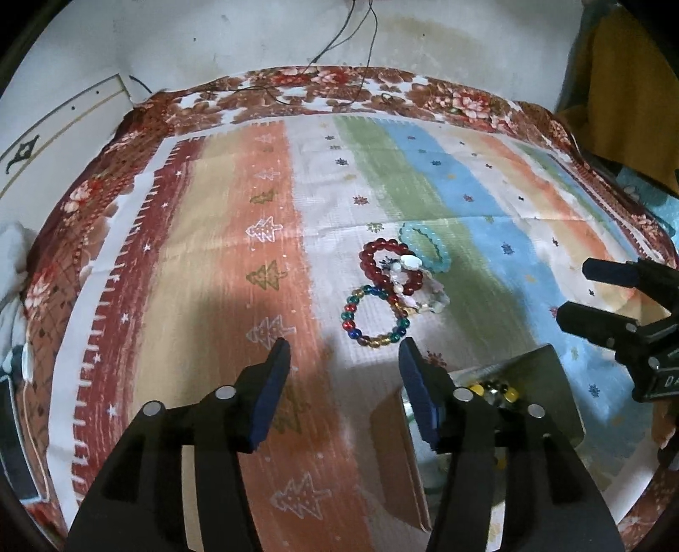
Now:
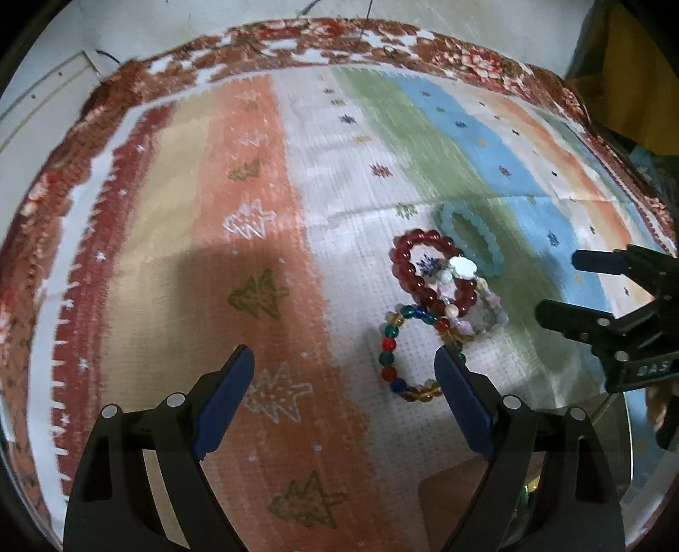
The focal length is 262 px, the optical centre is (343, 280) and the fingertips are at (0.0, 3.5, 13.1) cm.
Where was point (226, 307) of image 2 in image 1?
[244, 282]
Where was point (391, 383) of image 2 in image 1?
[351, 331]
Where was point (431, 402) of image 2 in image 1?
[380, 348]
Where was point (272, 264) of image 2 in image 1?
[277, 258]
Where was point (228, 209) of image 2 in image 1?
[250, 221]
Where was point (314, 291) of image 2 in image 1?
[304, 275]
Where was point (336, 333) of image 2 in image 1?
[317, 300]
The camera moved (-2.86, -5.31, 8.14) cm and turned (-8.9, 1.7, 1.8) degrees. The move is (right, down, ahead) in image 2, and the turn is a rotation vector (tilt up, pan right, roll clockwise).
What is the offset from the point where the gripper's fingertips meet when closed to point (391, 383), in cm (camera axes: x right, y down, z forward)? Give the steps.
Same point in image 1: (351, 331)
Lens distortion: small
Corrected for the turn = (351, 331) rotated by (8.9, -1.7, -1.8) degrees = (344, 290)
Disparity in y = 290 − 383 = -93 px
Pixels from centre = 290 − 280 = 10 px
Depth = (focal length × move down − pixels from centre × move ahead) / disparity = (262 × (-5.31) − 10 × 8.14) / (-93) = (-1391.22 − 81.4) / (-93) = -1472.62 / (-93) = 15.8 cm
Right of the camera ≈ 3.1 cm
Down from the camera ≈ 6.6 cm
From the fingertips = (right, down, depth) − fingertips = (3.1, 6.6, 15.8) − (0.0, 3.5, 13.1) = (3.1, 3.1, 2.7) cm
Between the fingers? no
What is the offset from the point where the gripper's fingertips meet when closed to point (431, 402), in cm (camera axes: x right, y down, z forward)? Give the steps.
Same point in image 1: (380, 348)
Lens distortion: too large to triangulate
Depth by eye ≈ 14.5 cm
Right of the camera ≈ 5.5 cm
Down from the camera ≈ 7.6 cm
From the fingertips = (right, down, depth) − fingertips = (5.5, 7.6, 14.5) − (0.0, 3.5, 13.1) = (5.5, 4.1, 1.4) cm
Between the fingers? no
